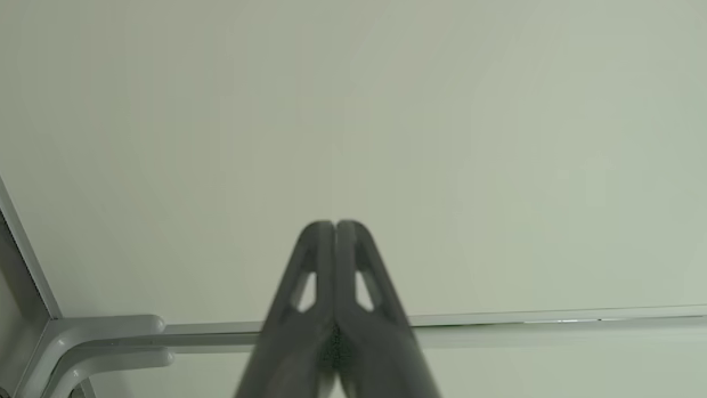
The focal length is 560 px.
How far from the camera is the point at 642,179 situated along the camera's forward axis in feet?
2.528

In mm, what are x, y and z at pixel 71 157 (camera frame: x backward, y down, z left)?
(-734, -55, 374)

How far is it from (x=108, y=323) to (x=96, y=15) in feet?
1.663

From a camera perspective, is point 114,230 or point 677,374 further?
point 677,374

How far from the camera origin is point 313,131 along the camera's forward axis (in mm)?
723

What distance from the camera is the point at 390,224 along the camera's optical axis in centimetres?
80.8

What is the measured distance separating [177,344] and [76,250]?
9.29 inches

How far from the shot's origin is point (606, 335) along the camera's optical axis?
91.1 cm

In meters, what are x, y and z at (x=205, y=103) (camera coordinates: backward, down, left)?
(-0.696, -0.120, 0.184)

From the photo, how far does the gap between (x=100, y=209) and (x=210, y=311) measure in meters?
0.240

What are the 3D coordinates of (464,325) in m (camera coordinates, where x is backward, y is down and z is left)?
(-0.920, 0.207, -0.182)

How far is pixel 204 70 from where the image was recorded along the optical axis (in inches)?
26.47

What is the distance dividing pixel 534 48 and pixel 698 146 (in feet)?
0.911

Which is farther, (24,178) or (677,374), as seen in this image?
(677,374)

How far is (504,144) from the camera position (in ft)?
2.421

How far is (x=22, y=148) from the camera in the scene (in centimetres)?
72.4

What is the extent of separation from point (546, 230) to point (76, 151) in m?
0.662

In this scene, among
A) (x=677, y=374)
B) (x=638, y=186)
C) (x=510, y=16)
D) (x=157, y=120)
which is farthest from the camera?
(x=677, y=374)

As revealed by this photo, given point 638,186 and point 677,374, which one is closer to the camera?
point 638,186

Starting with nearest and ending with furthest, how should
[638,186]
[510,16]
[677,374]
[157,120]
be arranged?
[510,16] → [157,120] → [638,186] → [677,374]

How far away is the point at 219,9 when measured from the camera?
634mm

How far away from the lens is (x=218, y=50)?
0.660 m

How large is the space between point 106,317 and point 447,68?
66.3 cm
